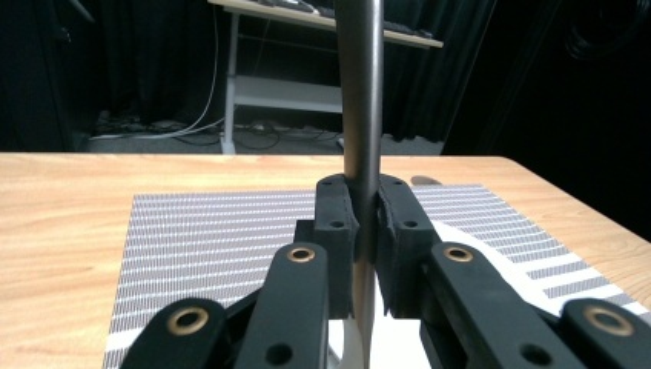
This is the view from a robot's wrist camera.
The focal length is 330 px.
* **closer to viewer pixel column 323, row 22 vs pixel column 31, row 185:** Pixel column 31, row 185.
* **depth to pixel column 464, row 54:** 2289 mm.
* **pixel column 349, row 275 to pixel column 109, row 79 dist:** 1999 mm.
* **sensor-to-pixel column 349, row 275 distance:** 79 mm.
* **excess range of pixel column 109, row 79 relative to pixel column 14, row 234:** 1411 mm.
* **pixel column 307, row 317 range from camera:** 54 mm.
